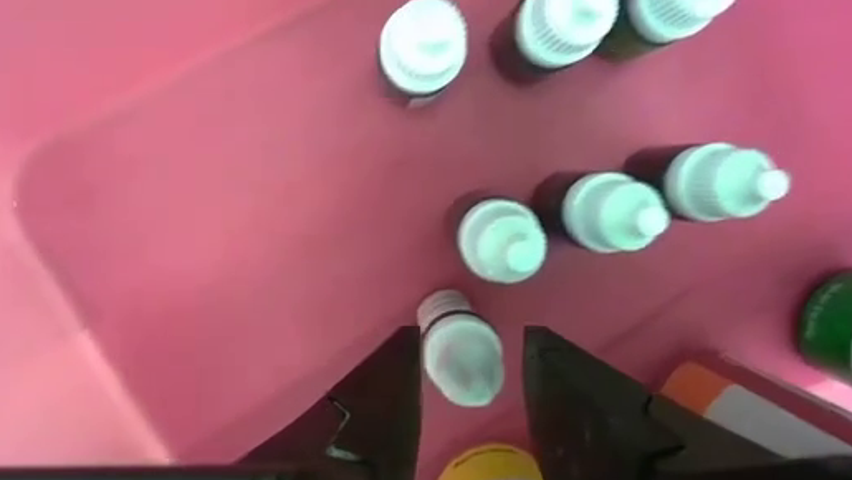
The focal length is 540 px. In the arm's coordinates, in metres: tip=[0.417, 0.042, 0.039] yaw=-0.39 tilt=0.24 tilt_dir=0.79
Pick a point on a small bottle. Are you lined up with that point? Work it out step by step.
Small bottle: at (460, 340)
Going straight down, the gripper lands at: (482, 356)
Offset right in the image ≈ -0.005 m
Offset up in the image ≈ 0.003 m
Image right, in the arm's axes = (cos(yaw), sin(yaw)) = (cos(-0.39), sin(-0.39)) = (0.925, -0.380)
Image up, in the arm's axes = (-sin(yaw), cos(yaw)) = (0.380, 0.925)
Move = offset right · image right + offset up · image up = -0.005 · (0.925, -0.380) + 0.003 · (0.380, 0.925) = (-0.003, 0.005) m
Goal = tip + move = (0.417, 0.042) + (-0.003, 0.005) = (0.414, 0.047) m
Distance to move = √((-0.003)² + 0.005²) = 0.006 m
Lined up (within 0.02 m)? 0.006 < 0.02, so yes
